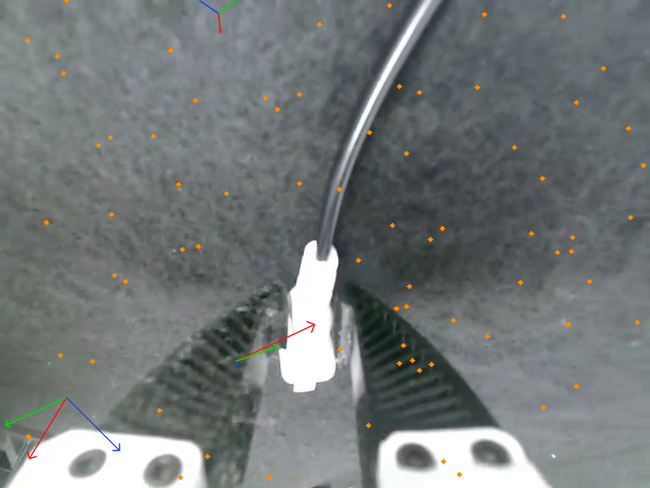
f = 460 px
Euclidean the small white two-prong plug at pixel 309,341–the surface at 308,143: 2 in
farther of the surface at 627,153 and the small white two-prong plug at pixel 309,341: the small white two-prong plug at pixel 309,341
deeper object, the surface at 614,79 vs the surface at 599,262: the surface at 599,262
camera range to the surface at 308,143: 4 in
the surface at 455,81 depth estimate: 3 in
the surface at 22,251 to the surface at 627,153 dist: 6 in
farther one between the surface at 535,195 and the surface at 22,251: the surface at 22,251
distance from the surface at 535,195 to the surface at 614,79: 1 in
